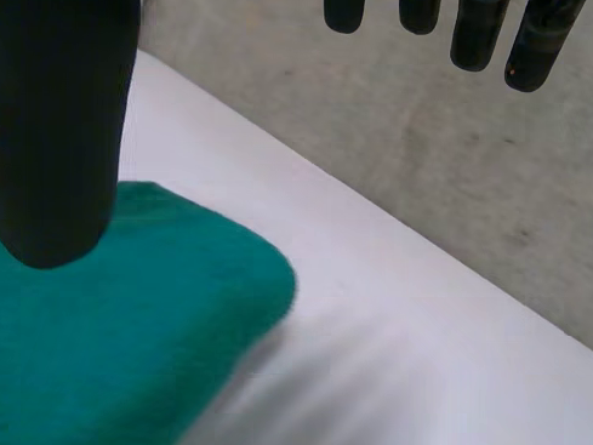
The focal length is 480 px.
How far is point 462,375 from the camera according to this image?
0.39m

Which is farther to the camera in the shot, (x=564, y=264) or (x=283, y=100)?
(x=283, y=100)

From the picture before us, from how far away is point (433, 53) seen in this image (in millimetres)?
613

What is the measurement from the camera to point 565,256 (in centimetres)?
55.8

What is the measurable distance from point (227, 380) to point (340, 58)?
0.53m

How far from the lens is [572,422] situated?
400mm

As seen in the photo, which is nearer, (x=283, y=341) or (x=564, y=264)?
(x=283, y=341)

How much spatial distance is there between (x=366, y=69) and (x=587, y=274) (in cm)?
39.2

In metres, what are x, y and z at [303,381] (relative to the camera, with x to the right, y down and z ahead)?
(0.005, 0.102, 0.313)

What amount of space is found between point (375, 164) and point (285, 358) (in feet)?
1.36

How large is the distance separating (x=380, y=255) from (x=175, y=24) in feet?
1.99

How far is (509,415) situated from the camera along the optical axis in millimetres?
371

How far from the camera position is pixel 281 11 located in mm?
735

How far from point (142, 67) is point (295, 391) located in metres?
0.68

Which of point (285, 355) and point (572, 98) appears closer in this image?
point (285, 355)

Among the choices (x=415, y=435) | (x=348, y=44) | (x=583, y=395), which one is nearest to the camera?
(x=415, y=435)

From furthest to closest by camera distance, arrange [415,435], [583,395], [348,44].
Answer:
[348,44], [583,395], [415,435]

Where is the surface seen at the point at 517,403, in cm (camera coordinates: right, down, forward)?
(18.3, 15.0, 39.0)

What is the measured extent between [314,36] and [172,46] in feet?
1.01

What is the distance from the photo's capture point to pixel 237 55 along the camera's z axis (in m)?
0.80

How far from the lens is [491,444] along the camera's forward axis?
333mm

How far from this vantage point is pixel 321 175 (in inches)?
27.68

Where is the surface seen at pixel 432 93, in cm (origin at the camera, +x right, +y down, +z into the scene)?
(18.2, -17.2, 62.1)
